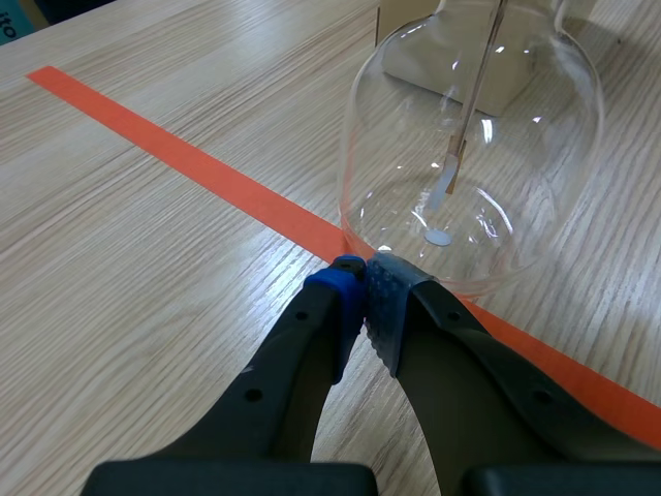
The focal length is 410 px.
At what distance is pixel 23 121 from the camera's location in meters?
0.258

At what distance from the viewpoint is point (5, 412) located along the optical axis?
0.149 m

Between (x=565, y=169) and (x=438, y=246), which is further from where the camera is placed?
(x=565, y=169)

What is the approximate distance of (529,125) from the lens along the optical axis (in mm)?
248

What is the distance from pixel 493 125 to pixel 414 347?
7.19 inches

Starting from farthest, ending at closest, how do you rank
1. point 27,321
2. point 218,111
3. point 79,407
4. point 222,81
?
point 222,81, point 218,111, point 27,321, point 79,407

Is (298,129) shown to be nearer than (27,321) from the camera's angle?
No

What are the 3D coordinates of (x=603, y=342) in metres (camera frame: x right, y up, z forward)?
(0.109, -0.035, 0.163)

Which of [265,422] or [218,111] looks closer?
[265,422]

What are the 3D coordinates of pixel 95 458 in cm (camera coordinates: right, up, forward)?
(-8.3, -7.0, 14.0)

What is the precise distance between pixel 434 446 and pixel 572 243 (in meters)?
0.133

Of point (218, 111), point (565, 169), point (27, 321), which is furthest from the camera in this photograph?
point (218, 111)

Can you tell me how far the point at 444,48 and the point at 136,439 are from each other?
26.0 centimetres

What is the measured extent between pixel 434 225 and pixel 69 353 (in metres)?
0.170

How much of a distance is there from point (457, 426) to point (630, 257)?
0.146 m

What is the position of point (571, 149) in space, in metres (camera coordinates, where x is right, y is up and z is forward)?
(0.139, 0.063, 0.235)

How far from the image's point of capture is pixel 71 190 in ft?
0.719

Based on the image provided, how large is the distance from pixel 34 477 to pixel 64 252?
10.0 centimetres

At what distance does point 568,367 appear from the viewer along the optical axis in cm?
15.7

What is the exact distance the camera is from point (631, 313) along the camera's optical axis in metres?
0.171

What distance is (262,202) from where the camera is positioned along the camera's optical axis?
8.32 inches

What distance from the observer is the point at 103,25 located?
33.7 centimetres

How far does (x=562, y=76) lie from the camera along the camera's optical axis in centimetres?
28.1
